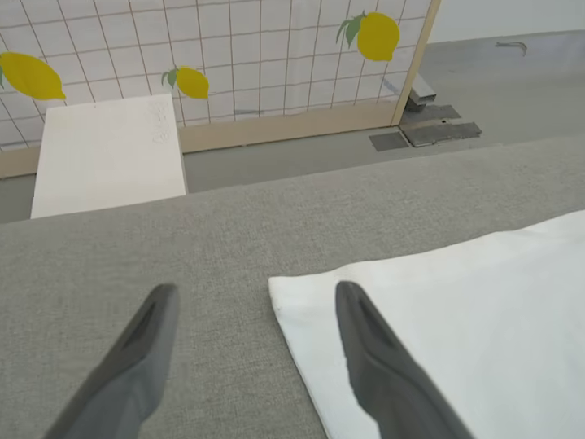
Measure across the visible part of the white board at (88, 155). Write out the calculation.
Physical size ≈ 22.2 cm
Edges: (38, 163), (179, 143)
Size in the image = √((179 - 38)² + (163 - 143)²) = 142 px
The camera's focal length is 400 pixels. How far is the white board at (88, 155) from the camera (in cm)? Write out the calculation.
Depth = focal length × physical size / size in the image = 400 × 22.2 / 142 = 62.5 cm
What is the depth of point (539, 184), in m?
0.273
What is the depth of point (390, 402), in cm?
7.2
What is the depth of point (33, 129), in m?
0.707
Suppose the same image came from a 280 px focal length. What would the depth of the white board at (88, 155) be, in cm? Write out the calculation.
Depth = focal length × physical size / size in the image = 280 × 22.2 / 142 = 43.8 cm
